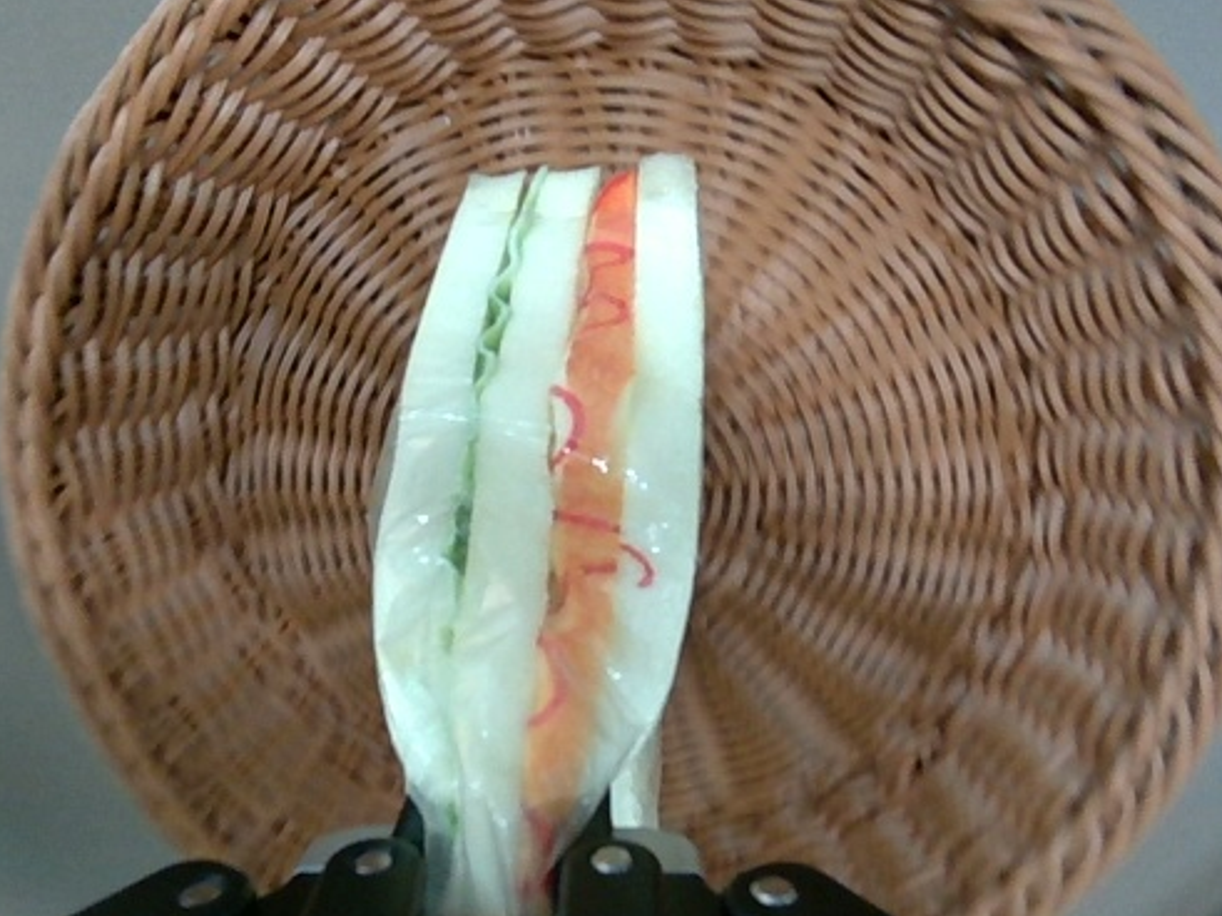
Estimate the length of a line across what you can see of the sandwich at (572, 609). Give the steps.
Real span ≈ 4.7 cm
Edge pixels: (374, 598), (687, 616)
Span in the image = √((687 - 374)² + (616 - 598)²) = 314 px
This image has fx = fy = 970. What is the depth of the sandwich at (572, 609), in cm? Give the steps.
Depth = focal length × real span / span in the image = 970 × 4.7 / 314 = 14.5 cm
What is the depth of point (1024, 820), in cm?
23.6
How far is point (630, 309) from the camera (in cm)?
16.4
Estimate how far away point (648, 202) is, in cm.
17.4
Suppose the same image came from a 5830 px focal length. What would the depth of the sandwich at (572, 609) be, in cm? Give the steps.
Depth = focal length × real span / span in the image = 5830 × 4.7 / 314 = 87.3 cm
